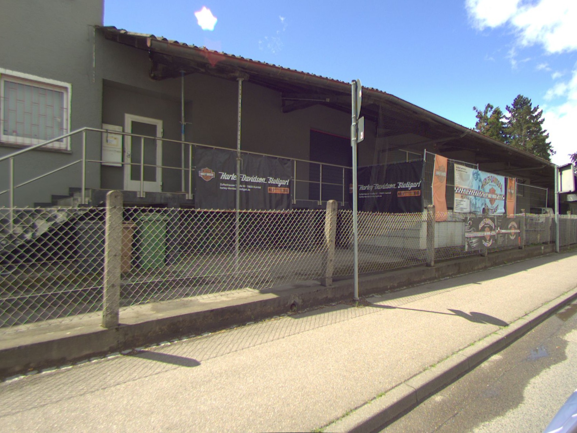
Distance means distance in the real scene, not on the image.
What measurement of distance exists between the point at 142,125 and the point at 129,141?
6.30ft

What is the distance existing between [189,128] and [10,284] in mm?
5462

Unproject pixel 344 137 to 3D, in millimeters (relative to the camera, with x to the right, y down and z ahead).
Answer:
(2177, -2971, 13857)

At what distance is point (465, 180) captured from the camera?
35.4ft

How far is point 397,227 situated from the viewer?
388 inches

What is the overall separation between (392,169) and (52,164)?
8.17m

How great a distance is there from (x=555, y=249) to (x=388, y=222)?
814 centimetres

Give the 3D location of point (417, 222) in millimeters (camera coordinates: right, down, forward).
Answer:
(3412, 145, 9378)

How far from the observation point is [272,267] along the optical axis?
24.9ft

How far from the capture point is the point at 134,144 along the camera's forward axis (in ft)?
34.9

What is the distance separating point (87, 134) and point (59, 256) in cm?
578

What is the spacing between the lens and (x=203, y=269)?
282 inches

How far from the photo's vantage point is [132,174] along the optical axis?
10537 mm

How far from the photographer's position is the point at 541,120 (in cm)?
6054

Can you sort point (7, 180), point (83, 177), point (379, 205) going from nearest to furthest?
1. point (7, 180)
2. point (83, 177)
3. point (379, 205)

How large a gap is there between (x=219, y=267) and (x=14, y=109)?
5.04 metres

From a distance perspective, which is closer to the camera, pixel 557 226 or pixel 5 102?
pixel 5 102

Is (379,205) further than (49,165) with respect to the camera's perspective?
Yes

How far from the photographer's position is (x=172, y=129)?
9.74 m

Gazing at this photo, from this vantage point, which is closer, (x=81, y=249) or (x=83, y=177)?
(x=81, y=249)

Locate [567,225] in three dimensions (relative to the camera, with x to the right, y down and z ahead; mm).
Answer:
(11710, 364, 14666)

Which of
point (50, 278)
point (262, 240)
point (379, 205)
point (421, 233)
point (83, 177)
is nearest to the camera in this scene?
point (50, 278)

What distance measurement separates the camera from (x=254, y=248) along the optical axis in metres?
10.8
